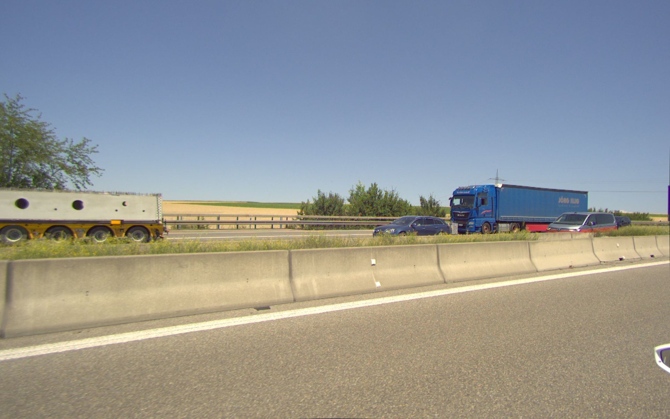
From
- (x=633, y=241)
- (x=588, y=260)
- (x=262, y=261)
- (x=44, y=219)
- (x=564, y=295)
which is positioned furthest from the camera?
(x=44, y=219)

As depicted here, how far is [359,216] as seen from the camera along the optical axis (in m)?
34.5

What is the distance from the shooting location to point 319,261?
20.0 ft

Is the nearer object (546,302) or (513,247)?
(546,302)

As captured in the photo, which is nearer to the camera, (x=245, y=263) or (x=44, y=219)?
(x=245, y=263)

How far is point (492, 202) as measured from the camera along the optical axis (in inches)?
1069

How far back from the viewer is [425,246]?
295 inches

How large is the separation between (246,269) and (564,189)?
3551cm

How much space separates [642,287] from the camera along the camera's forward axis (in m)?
7.12

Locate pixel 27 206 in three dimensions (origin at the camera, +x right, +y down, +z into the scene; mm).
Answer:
(-11808, -218, 13059)

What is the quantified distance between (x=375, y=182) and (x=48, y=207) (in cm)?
2836

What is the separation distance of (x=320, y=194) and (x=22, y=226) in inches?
881

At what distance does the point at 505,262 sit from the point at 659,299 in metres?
3.04

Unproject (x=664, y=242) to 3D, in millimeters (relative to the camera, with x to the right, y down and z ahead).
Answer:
(13623, 1233, 14320)

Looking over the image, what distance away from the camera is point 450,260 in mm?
7801

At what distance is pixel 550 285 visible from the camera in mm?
7195

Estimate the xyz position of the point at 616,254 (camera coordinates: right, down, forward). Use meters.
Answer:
(9.67, 1.39, 11.91)

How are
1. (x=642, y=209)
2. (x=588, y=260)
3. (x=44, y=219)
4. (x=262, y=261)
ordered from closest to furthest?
1. (x=262, y=261)
2. (x=588, y=260)
3. (x=44, y=219)
4. (x=642, y=209)

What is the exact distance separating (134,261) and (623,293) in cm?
849

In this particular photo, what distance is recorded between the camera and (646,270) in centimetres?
938

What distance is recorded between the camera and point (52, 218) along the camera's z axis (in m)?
15.1

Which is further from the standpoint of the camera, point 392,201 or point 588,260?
point 392,201

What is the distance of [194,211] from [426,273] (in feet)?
65.5
